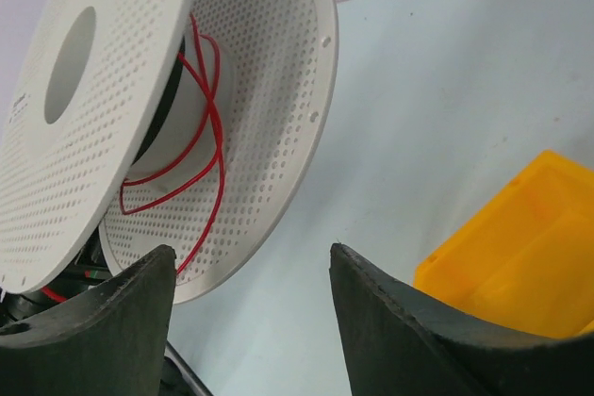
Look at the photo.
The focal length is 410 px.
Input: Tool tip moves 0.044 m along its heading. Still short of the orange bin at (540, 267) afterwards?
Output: Yes.
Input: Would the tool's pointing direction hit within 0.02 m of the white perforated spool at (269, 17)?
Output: No.
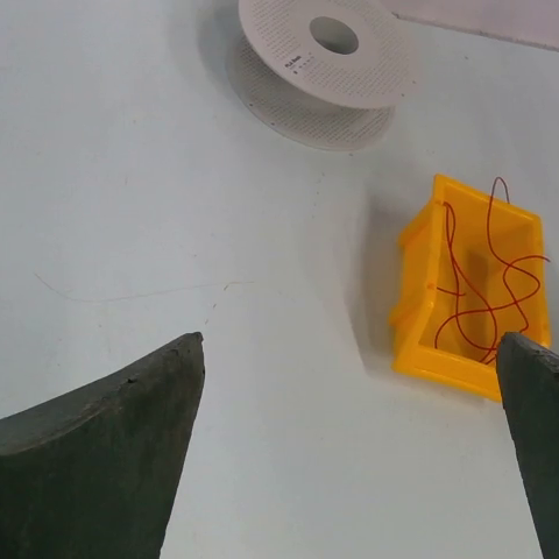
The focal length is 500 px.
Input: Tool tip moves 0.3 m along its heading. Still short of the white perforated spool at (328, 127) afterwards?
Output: Yes.
